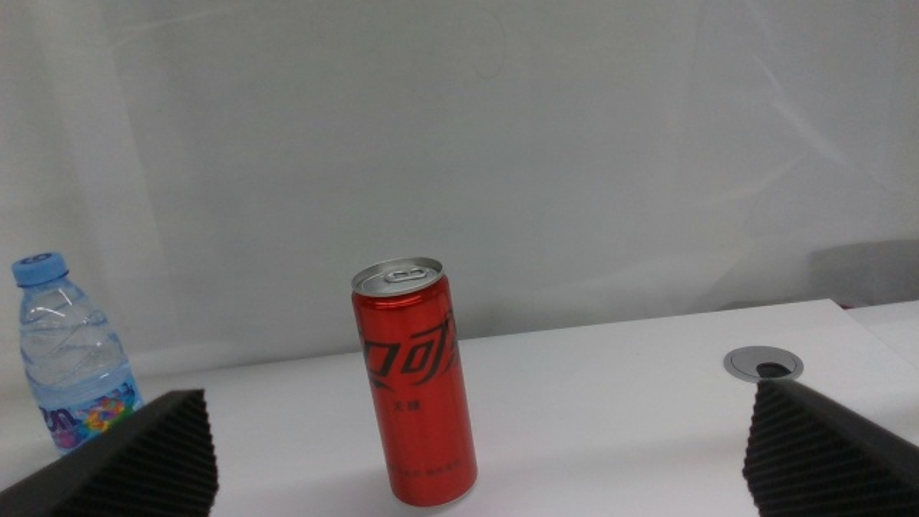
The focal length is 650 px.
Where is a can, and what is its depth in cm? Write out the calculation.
Position in the image: (417, 379)
Edges: (372, 390), (461, 374)
Apparent span = √((461 - 372)² + (390 - 374)²) = 90 px
Actual span ≈ 5.2 cm
Depth = focal length × actual span / apparent span = 650 × 5.2 / 90 = 37.6 cm
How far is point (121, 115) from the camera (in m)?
0.543
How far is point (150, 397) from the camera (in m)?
0.587
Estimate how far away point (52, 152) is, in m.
0.550
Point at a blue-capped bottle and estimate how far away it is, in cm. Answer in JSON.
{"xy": [69, 359], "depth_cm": 45.2}
